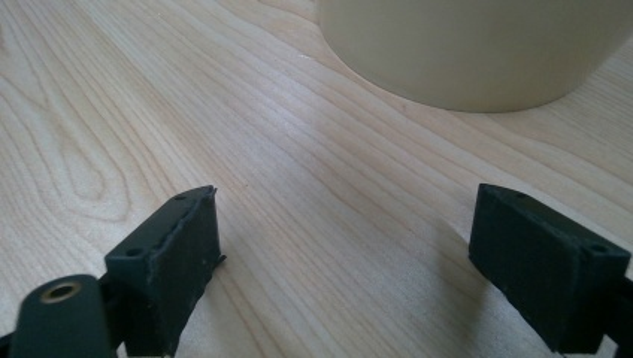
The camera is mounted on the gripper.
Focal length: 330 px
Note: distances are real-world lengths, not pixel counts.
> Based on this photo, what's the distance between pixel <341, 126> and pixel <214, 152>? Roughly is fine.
48 mm
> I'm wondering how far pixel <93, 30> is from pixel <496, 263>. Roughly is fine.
189 mm
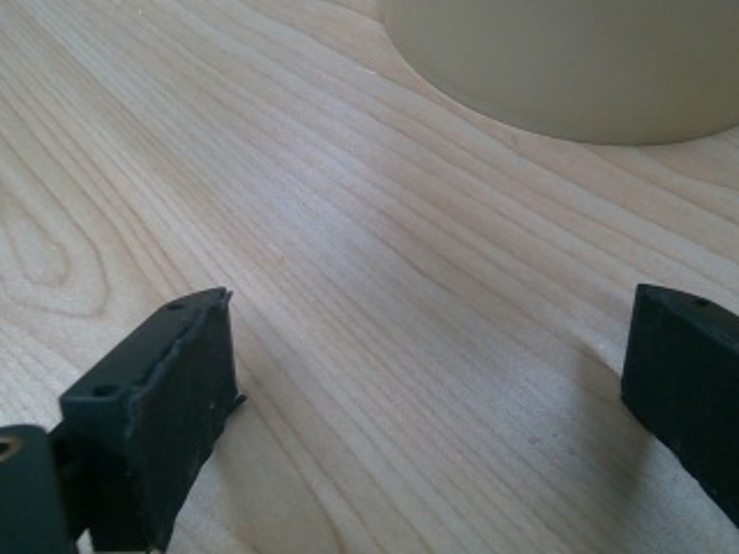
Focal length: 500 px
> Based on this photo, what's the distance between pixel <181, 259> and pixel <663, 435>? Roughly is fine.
102 mm
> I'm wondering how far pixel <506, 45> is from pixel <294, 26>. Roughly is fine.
73 mm
